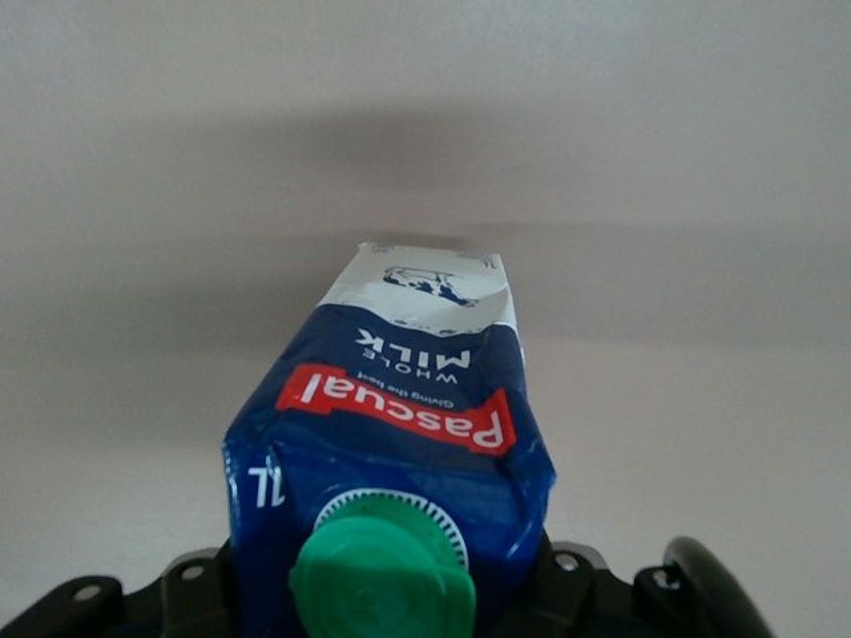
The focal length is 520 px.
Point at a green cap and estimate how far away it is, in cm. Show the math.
Location: (383, 581)
Endpoints: (293, 566), (463, 566)
Size in the image = 463 - 293 = 170 px
Actual size ≈ 3.2 cm
Distance from the camera = focal length × actual size / size in the image = 520 × 3.2 / 170 = 9.8 cm
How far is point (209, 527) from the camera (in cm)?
46.4
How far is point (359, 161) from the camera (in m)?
0.311
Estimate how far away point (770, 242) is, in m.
0.316
